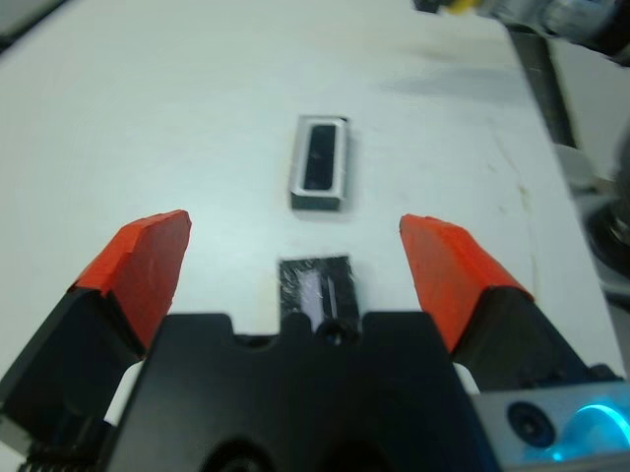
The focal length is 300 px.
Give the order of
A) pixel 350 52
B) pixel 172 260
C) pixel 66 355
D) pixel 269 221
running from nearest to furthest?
pixel 66 355 < pixel 172 260 < pixel 269 221 < pixel 350 52

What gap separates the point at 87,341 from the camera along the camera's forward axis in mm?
75

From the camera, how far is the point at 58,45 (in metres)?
0.47

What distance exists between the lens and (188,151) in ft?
1.08

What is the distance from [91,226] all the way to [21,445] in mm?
277

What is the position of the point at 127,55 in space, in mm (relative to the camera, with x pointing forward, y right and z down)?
(435, -250, -285)

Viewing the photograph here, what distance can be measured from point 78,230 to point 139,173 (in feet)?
0.27

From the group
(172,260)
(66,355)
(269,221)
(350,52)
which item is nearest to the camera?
(66,355)

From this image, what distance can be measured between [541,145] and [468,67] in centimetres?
14.5

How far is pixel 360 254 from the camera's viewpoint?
247 mm

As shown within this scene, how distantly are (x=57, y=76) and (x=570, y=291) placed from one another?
65.2 cm

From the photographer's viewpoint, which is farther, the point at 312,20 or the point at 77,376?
the point at 312,20

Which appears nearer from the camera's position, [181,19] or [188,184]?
[188,184]

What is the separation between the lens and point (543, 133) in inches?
11.36

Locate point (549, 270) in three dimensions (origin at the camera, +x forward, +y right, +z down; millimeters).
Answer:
(218, 189, 17)

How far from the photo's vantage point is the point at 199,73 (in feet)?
1.30

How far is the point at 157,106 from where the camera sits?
37.0cm

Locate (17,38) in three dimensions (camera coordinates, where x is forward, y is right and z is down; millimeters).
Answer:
(497, -494, -370)

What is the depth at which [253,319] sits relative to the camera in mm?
229

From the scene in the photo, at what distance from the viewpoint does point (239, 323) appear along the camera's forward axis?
22.8 centimetres

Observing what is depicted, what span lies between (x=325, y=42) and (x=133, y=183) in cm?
31.7

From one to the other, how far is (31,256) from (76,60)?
346 millimetres

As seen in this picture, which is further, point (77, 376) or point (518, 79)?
point (518, 79)
